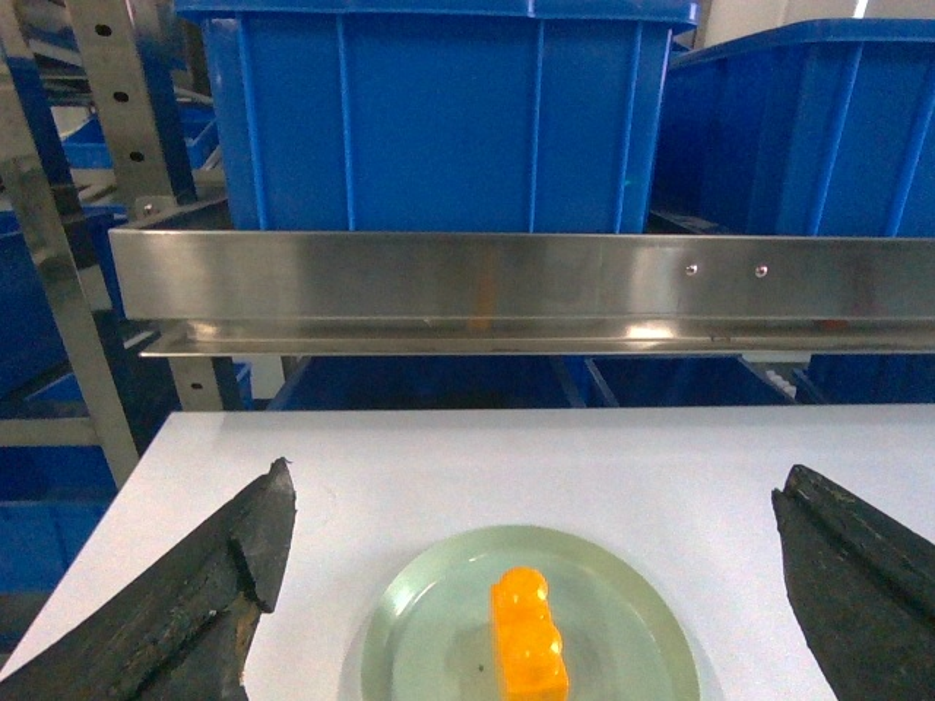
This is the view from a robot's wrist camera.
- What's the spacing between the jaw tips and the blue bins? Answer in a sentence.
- The distance separating the blue bins from the fingertips is 14 inches.
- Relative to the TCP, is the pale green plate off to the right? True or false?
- False
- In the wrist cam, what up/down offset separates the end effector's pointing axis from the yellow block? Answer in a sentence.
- Relative to where the jaws point in the wrist view, the yellow block is 8 inches down.
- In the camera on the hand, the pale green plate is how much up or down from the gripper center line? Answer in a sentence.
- In the gripper's frame, the pale green plate sits relative to its pointing line, up or down, at 10 inches down.
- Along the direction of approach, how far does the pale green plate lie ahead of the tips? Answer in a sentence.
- For the fingertips to be even with the pale green plate, the arm must advance 6 inches.
